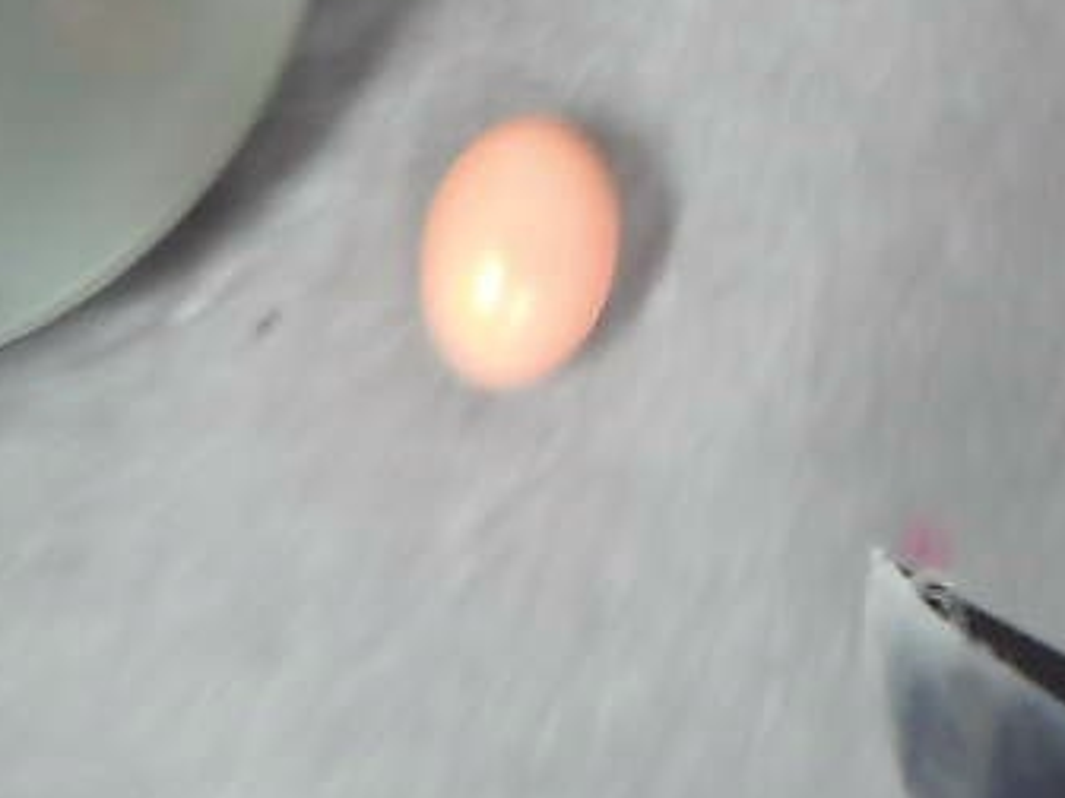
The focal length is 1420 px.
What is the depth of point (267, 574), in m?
0.330
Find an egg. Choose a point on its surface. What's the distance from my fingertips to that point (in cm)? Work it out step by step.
Where the fingertips would meet: at (407, 597), depth ≈ 13.4 cm
Egg: at (521, 245), depth ≈ 30.0 cm
Forward = object depth - fingertip depth = 30.0 - 13.4 = 16.6 cm
Right of the fingertips ≈ 2.4 cm
Down from the fingertips ≈ -4.2 cm
Total distance = sqrt(forward^2 + right^2 + down^2) = sqrt(16.6^2 + 2.4^2 + (-4.2)^2) = 17.3 cm
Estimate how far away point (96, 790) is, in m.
0.327
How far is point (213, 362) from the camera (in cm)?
34.7
